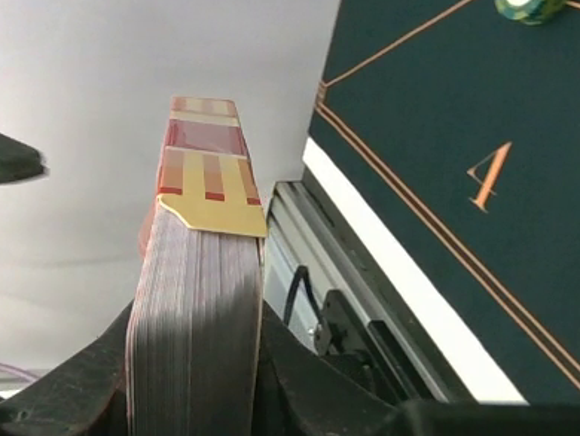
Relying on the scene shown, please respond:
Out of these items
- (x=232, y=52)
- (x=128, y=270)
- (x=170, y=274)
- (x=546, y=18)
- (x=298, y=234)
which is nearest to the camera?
(x=170, y=274)

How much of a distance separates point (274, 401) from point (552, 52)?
30.4cm

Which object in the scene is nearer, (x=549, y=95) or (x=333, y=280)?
(x=549, y=95)

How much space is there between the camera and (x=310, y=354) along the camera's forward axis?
10.1 centimetres

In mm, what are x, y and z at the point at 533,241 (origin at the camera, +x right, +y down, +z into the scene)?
(131, 13, 338)

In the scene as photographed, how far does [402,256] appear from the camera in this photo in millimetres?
456

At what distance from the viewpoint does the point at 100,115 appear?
59.2 centimetres

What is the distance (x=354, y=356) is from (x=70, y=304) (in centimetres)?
39.4

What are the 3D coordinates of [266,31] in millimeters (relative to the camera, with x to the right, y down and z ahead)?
(-24, -188, 600)

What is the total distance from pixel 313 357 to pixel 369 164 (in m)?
0.419

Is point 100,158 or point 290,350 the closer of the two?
point 290,350

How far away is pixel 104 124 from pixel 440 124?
0.349 m

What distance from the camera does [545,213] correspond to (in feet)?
1.085

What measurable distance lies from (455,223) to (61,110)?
400 mm

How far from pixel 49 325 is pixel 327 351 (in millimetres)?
380

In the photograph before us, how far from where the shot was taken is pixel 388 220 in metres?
0.475

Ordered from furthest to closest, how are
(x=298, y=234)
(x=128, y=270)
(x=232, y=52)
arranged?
(x=128, y=270)
(x=298, y=234)
(x=232, y=52)

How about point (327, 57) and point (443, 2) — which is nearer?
point (443, 2)

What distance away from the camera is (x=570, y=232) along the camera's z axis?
0.315 metres

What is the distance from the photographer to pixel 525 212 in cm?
34.3

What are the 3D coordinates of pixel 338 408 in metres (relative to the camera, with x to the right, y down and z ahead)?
(0.006, 0.025, 0.077)

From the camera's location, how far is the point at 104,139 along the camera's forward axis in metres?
0.607

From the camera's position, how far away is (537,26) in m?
0.339
